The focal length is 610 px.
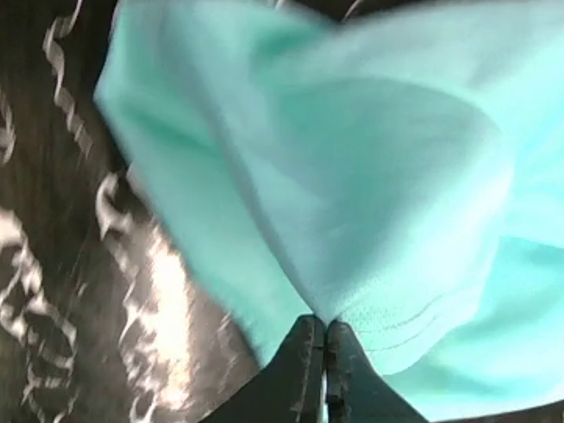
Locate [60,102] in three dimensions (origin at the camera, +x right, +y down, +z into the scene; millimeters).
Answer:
(-88, -43, 254)

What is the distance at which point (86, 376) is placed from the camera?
10.58 inches

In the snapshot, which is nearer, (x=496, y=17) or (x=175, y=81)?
(x=175, y=81)

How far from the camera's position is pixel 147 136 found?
0.255 meters

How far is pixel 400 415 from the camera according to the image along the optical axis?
0.083 meters

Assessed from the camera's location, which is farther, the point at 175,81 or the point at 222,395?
the point at 222,395

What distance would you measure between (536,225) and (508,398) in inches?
3.70

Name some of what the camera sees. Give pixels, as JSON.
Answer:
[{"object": "cloth", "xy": [458, 203]}]

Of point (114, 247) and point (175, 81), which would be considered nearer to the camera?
point (175, 81)

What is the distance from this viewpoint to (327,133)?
216 mm

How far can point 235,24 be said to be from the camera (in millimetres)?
226

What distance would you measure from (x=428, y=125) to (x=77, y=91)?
0.461 ft

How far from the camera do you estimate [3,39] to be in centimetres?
24.4

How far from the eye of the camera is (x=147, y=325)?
0.276 m

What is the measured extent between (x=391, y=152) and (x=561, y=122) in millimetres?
125

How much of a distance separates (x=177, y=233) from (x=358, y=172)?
94 millimetres

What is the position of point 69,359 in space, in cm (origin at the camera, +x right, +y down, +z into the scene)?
(-9.1, 6.4, 26.5)

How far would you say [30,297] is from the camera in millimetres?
257
